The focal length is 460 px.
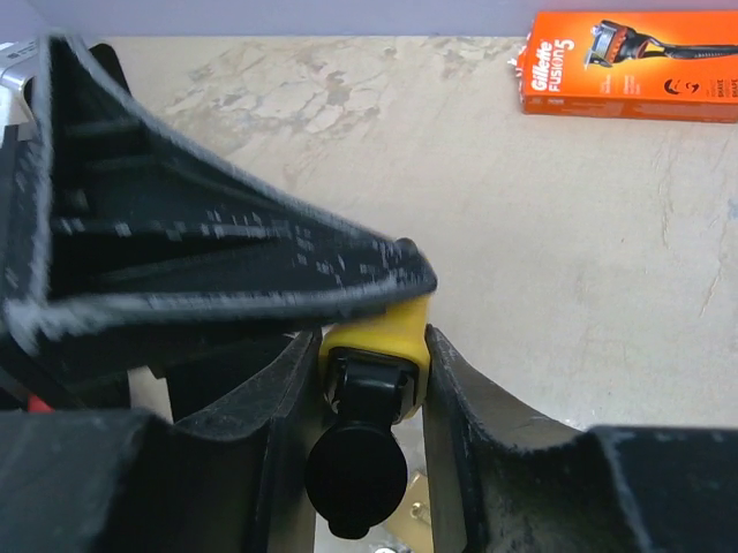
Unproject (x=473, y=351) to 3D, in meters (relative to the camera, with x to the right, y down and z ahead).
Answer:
(0.074, 0.053, 0.354)

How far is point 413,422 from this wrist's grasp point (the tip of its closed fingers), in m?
0.216

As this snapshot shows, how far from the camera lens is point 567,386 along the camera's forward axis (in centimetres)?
33.2

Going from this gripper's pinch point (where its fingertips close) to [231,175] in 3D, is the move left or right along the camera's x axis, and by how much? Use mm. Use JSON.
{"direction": "left", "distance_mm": 35}

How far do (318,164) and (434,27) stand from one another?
0.192 metres

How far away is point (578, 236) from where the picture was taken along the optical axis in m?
0.370

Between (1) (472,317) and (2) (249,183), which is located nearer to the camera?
(2) (249,183)

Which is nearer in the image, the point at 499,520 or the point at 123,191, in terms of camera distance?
the point at 499,520

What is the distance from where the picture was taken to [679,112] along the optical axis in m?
0.379

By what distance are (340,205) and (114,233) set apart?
0.342 metres

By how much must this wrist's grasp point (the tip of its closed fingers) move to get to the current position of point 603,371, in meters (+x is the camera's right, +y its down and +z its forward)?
(0.167, 0.047, 0.181)

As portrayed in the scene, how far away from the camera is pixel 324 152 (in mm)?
452

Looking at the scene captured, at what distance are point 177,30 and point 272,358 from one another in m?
0.556

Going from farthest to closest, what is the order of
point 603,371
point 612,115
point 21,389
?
point 612,115
point 603,371
point 21,389

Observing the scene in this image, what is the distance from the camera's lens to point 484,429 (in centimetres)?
7.2

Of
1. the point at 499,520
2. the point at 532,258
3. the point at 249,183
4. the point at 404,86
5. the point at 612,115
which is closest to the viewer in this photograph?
the point at 499,520

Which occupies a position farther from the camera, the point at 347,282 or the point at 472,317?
the point at 472,317

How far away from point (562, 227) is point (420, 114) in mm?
178

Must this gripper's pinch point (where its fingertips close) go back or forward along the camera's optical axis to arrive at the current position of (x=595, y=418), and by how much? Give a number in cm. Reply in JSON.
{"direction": "forward", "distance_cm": 17.1}

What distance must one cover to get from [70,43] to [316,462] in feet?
0.408

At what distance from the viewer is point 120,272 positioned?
0.097 meters

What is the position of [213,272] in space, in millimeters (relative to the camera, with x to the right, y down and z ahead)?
(-37, -2, 101)

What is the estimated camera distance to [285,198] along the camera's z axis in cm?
11.5

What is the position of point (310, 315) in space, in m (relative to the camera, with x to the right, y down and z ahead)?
(-0.015, 0.007, 0.100)

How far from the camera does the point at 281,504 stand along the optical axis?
0.246 feet

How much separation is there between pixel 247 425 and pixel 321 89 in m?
0.472

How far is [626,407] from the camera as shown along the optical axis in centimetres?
31.9
